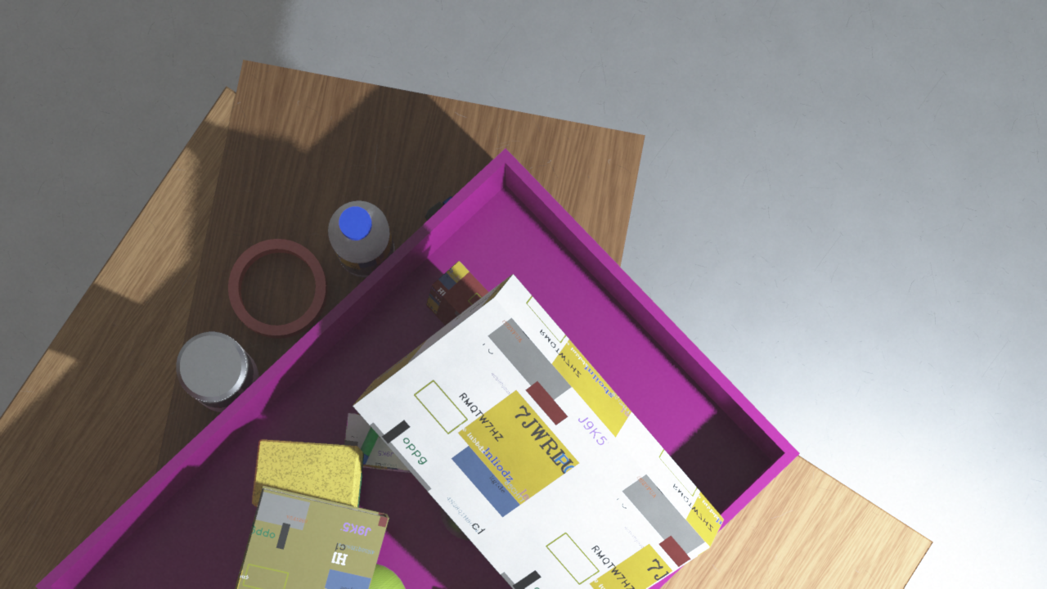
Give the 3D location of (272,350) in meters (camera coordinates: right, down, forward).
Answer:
(-0.248, 0.055, 2.449)

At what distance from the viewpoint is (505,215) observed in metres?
2.46

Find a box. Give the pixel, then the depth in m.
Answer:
[536,453], 2.248 m

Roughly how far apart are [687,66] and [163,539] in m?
1.07

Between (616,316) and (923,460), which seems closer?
(616,316)

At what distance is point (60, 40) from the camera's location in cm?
317.3

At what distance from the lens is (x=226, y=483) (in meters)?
2.43

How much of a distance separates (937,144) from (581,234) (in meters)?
0.95

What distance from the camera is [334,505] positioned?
228.6cm

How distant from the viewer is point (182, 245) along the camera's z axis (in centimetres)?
246.4

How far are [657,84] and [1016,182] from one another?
472 millimetres

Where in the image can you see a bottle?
(360,237)

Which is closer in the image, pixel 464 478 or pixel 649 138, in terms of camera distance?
pixel 464 478

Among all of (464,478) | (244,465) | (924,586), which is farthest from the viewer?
(924,586)

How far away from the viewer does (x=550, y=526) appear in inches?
89.55

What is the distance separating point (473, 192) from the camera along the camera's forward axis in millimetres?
2350

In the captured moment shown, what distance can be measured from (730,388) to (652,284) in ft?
2.67

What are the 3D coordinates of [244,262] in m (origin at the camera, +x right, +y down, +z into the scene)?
(-0.274, -0.032, 2.437)

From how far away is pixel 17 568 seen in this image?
7.940 ft
